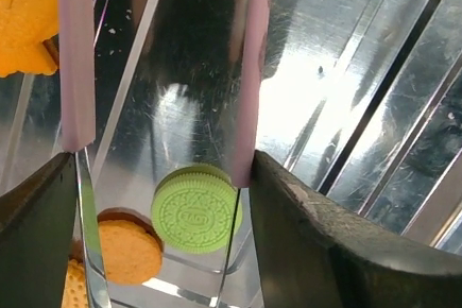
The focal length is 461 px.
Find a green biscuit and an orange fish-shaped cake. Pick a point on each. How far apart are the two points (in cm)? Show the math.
Green biscuit: at (197, 209), depth ≈ 22.2 cm
Orange fish-shaped cake: at (22, 10), depth ≈ 18.5 cm
Gap in the image plane ≈ 11.5 cm
Depth gap = 22.2 - 18.5 = 3.7 cm
Straight-line distance = √(gap in the image plane² + depth gap²) = √(11.5² + 3.7²) = 12.1 cm
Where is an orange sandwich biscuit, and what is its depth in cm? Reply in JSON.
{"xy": [128, 249], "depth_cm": 23.7}
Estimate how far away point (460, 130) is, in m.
0.202
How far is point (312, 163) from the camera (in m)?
0.216
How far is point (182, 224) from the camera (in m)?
0.226
